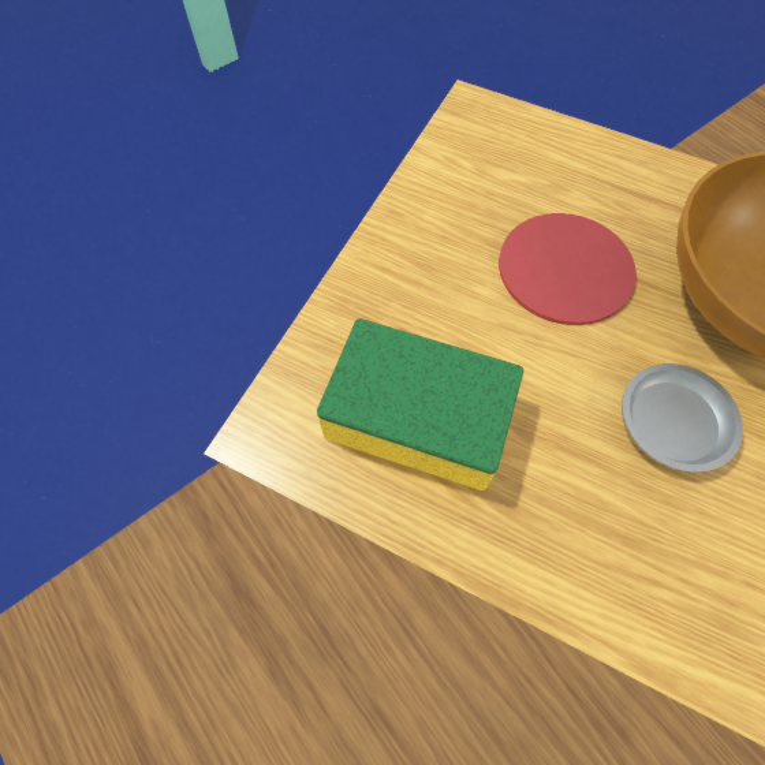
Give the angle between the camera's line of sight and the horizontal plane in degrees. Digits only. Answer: 64
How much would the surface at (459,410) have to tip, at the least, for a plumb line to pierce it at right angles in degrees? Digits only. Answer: 0
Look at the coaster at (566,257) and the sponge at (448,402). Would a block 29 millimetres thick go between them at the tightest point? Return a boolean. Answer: true
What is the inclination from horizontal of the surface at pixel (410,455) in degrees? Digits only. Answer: 90
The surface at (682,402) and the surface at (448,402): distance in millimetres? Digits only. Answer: 153
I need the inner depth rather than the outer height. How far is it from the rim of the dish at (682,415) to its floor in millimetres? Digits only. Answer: 9
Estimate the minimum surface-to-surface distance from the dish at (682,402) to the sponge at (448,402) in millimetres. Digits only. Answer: 64
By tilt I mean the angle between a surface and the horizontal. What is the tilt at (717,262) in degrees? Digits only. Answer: 9
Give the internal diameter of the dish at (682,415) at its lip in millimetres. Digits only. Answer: 61
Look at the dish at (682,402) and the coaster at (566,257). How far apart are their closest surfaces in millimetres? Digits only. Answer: 45
